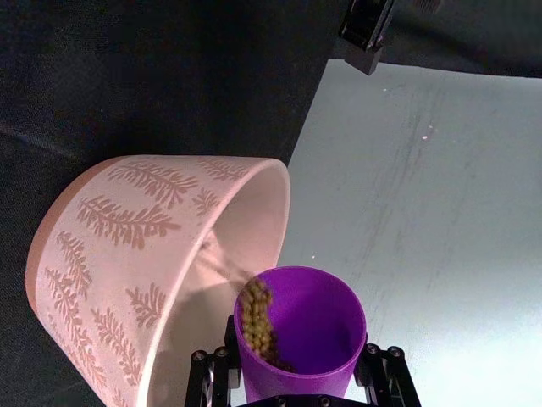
I need to know which is nearer the camera, pixel <166, 230> or pixel <196, 93>.
Pixel <166, 230>
From this vantage point, how far off is pixel <35, 329>?
15.1 cm
depth check: pixel <358, 136> vs pixel <20, 58>, which is farther
Pixel <358, 136>
Measure pixel <257, 281> to pixel <166, 230>, straight line.
5.9 cm
